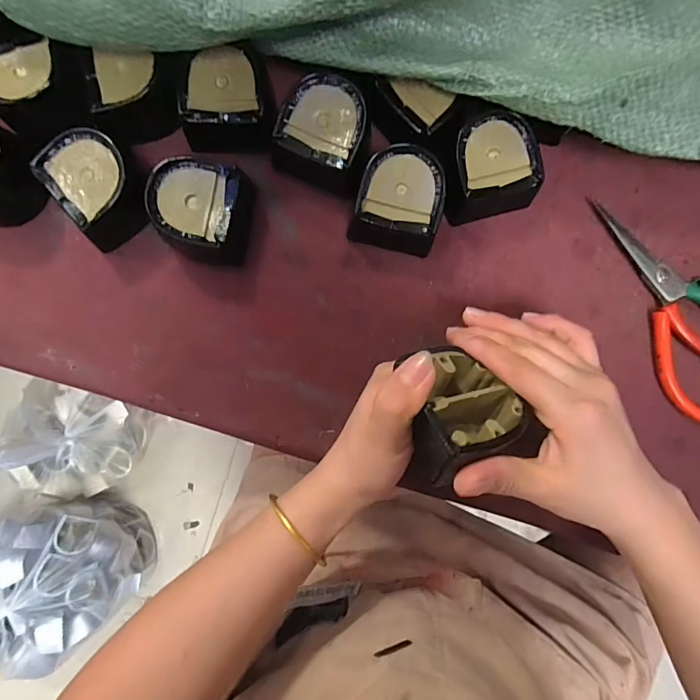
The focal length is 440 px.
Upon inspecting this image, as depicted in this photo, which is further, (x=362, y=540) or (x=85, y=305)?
(x=362, y=540)

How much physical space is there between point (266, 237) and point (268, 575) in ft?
0.743

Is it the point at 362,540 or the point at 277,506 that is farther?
the point at 362,540

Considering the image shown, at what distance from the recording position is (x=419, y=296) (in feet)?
1.089

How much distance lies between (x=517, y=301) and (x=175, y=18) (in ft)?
0.928

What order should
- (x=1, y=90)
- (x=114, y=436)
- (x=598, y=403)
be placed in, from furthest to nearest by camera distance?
(x=114, y=436)
(x=1, y=90)
(x=598, y=403)

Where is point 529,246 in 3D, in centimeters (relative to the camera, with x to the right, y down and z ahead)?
(13.6, -7.8, 33.7)

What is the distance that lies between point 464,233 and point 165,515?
0.933 metres

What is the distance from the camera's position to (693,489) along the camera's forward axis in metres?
0.341

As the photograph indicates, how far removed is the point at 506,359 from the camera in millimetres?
248

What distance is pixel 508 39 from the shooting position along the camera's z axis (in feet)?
0.925

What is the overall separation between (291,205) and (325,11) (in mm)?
119

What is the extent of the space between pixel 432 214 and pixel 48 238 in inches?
10.80

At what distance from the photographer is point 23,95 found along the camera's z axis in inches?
11.41

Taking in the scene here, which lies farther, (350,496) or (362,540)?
(362,540)

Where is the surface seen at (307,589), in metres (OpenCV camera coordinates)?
(-0.034, 0.194, 0.359)

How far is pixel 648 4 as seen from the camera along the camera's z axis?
0.259m

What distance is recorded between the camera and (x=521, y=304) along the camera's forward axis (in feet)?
1.110

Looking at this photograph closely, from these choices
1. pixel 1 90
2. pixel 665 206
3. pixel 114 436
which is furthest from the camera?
pixel 114 436

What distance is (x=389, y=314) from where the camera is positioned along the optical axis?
1.091ft

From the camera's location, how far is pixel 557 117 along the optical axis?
0.912ft

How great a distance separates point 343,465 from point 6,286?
27.2 cm

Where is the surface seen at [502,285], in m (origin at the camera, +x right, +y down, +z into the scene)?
(0.116, -0.049, 0.338)
